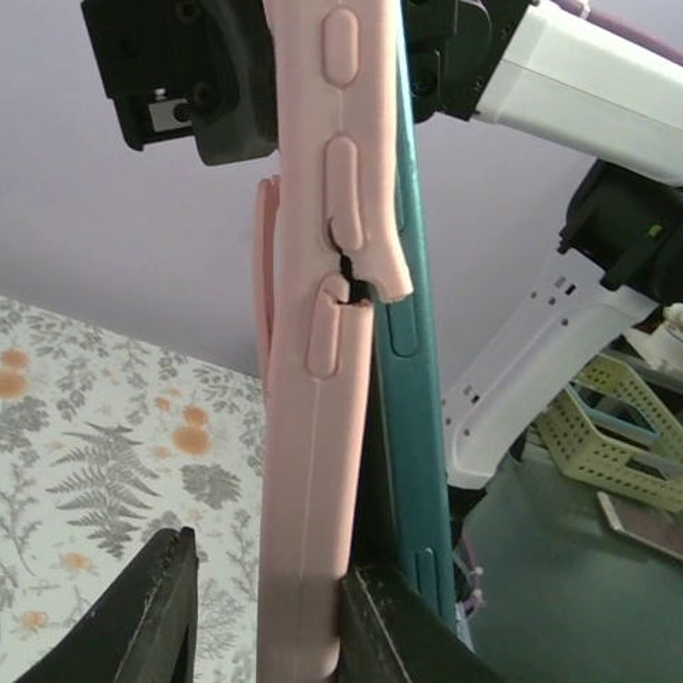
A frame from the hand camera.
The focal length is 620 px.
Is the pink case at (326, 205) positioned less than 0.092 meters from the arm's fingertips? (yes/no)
Yes
